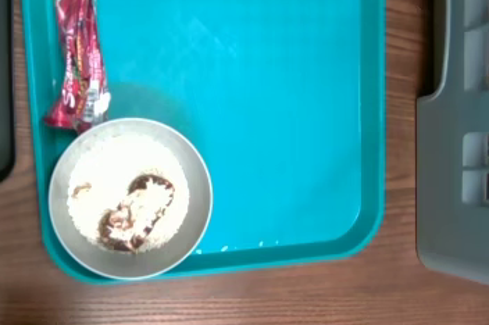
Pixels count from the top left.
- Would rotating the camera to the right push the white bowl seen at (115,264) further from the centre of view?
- yes
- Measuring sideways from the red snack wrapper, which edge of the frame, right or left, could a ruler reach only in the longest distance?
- right
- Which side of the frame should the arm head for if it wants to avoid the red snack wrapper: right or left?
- right
